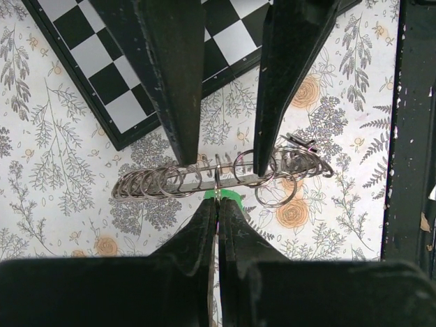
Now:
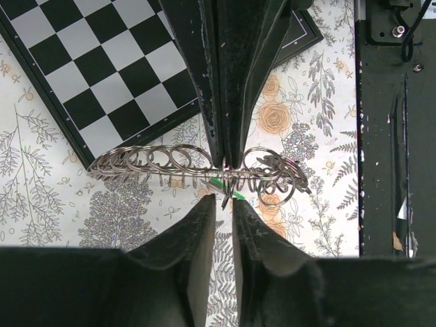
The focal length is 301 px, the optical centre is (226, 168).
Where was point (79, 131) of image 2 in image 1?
[105, 106]
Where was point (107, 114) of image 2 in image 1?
[130, 89]
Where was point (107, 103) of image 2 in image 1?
[130, 78]
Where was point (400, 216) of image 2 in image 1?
[432, 197]
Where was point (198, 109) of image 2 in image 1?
[221, 83]
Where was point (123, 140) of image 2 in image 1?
[146, 115]
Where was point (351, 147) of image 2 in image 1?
[384, 123]
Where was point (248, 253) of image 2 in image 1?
on the gripper
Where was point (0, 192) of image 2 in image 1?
[38, 162]
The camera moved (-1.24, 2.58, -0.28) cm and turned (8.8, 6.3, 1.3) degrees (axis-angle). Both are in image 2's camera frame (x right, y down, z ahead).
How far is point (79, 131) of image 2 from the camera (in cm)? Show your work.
In image 1: (105, 106)
Lens distortion: small
Without the rotation = (105, 106) rotated by (-8.8, -6.3, -1.3) degrees = (66, 154)
Parallax in y = 154 - 131 = 23 px
Pixels from centre = 154 - 168 = -14 px
Depth = (focal length · move down - pixels from centre · move ahead) / parallax = (301 · 2.58 - (-14) · (-0.28)) / 23 = (776.58 - 3.92) / 23 = 772.66 / 23 = 33.6 cm
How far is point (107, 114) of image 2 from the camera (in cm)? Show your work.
In image 1: (130, 89)
Lens distortion: small
Without the rotation = (130, 89) rotated by (-8.8, -6.3, -1.3) degrees = (94, 137)
Parallax in y = 137 - 114 = 23 px
Pixels from centre = 137 - 168 = -31 px
Depth = (focal length · move down - pixels from centre · move ahead) / parallax = (301 · 2.58 - (-31) · (-0.28)) / 23 = (776.58 - 8.68) / 23 = 767.9 / 23 = 33.4 cm
